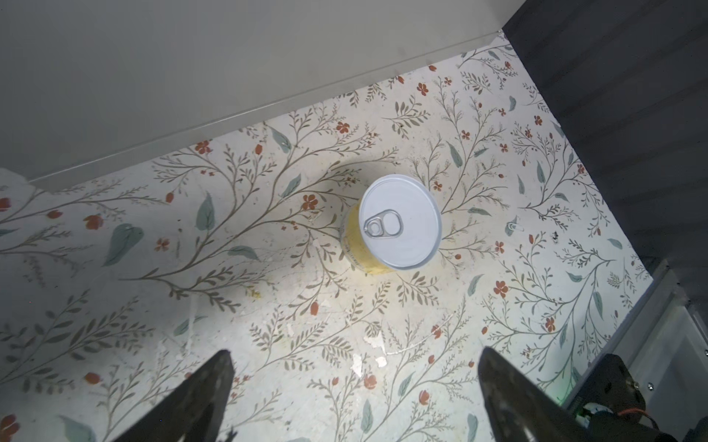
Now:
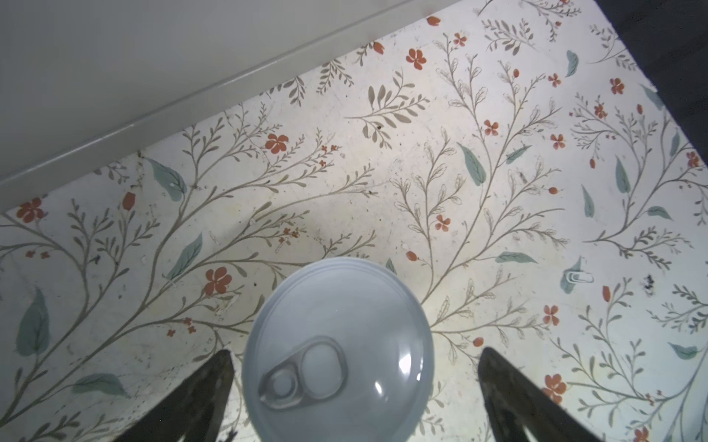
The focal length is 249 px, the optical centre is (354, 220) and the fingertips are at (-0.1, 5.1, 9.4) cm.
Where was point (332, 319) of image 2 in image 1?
[395, 202]
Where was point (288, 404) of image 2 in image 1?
[377, 234]
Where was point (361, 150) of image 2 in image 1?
[391, 137]
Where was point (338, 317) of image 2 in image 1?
[397, 200]
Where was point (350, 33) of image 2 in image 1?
[386, 70]
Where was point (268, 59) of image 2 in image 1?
[340, 79]
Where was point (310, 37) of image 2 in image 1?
[368, 69]
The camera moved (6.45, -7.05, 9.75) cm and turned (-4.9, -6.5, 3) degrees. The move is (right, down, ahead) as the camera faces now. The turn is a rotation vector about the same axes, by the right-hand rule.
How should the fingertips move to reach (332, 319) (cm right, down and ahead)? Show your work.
Same point in image 1: (395, 202)
Lens distortion: small
Corrected for the turn = (395, 202) rotated by (4.9, 6.5, -3) degrees = (424, 177)
Disparity in y = 177 - 319 = -142 px
Pixels from centre = 177 - 220 = -43 px
Depth = (focal length · move down - pixels from centre · move ahead) / disparity = (249 · (-7.05) - (-43) · 9.75) / (-142) = (-1755.45 - (-419.25)) / (-142) = -1336.2 / (-142) = 9.4 cm
Right of the camera ≈ -0.8 cm
Down from the camera ≈ 3.5 cm
Offset = (right, down, depth) - fingertips = (-0.8, 3.5, 9.4) - (-0.1, 5.1, 9.4) = (-0.7, -1.6, 0.0) cm
Between the fingers? maybe
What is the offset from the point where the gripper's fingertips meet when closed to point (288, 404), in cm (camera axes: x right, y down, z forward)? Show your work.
Same point in image 1: (377, 234)
Lens distortion: small
Corrected for the turn = (377, 234) rotated by (4.9, 6.5, -3) degrees = (406, 211)
Disparity in y = 211 - 404 = -193 px
Pixels from centre = 211 - 220 = -9 px
Depth = (focal length · move down - pixels from centre · move ahead) / disparity = (249 · (-7.05) - (-9) · 9.75) / (-193) = (-1755.45 - (-87.75)) / (-193) = -1667.7 / (-193) = 8.6 cm
Right of the camera ≈ -2.3 cm
Down from the camera ≈ 6.0 cm
Offset = (right, down, depth) - fingertips = (-2.3, 6.0, 8.6) - (-0.1, 5.1, 9.4) = (-2.2, 0.9, -0.8) cm
Between the fingers? maybe
